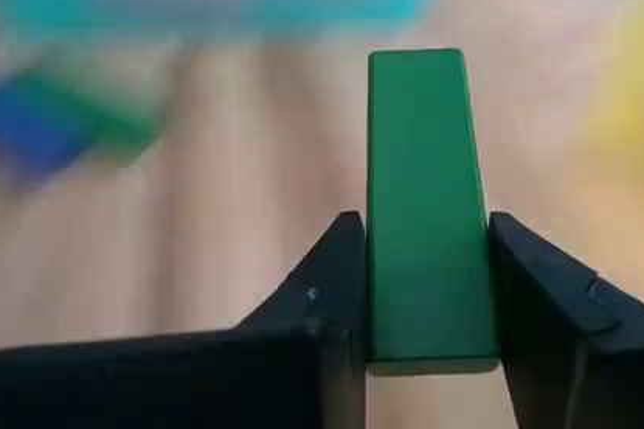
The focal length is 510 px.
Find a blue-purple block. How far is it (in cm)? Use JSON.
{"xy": [39, 140], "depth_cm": 20.1}
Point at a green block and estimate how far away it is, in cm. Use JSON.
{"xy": [432, 333], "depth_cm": 8.4}
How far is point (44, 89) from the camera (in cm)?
22.0
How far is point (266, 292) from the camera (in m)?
0.179
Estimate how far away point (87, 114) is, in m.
0.215
